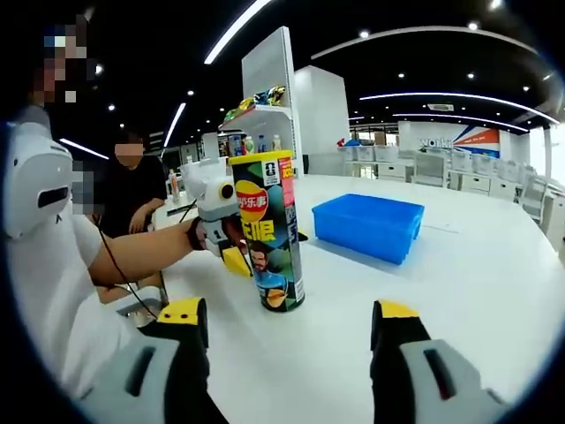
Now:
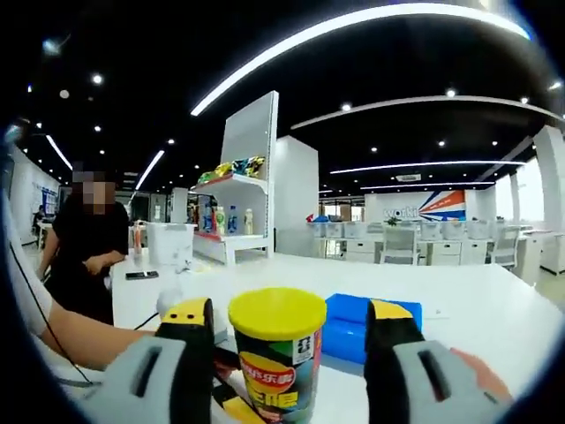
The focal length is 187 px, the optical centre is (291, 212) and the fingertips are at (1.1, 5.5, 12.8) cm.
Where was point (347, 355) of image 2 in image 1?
[350, 244]
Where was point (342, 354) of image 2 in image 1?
[345, 243]
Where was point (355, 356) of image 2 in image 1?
[357, 244]
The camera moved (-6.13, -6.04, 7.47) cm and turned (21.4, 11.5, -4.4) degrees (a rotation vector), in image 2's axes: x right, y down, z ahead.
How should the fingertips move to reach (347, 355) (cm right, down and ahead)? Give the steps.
Match in image 1: (350, 244)
Lens distortion: too large to triangulate
Depth by eye ≈ 25.7 cm
Right of the camera ≈ 10.2 cm
Down from the camera ≈ 26.4 cm
Offset = (right, down, depth) − fingertips = (10.2, 26.4, 25.7) − (1.1, 5.5, 12.8) = (9.1, 20.9, 12.9) cm
Would the fingertips close on that exact spot? no
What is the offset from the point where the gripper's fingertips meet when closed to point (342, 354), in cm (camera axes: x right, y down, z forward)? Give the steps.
Match in image 1: (345, 243)
Lens distortion: too large to triangulate
Depth by eye ≈ 26.4 cm
Right of the camera ≈ 9.4 cm
Down from the camera ≈ 26.6 cm
Offset = (right, down, depth) − fingertips = (9.4, 26.6, 26.4) − (1.1, 5.5, 12.8) = (8.3, 21.1, 13.6) cm
Would the fingertips close on that exact spot? no
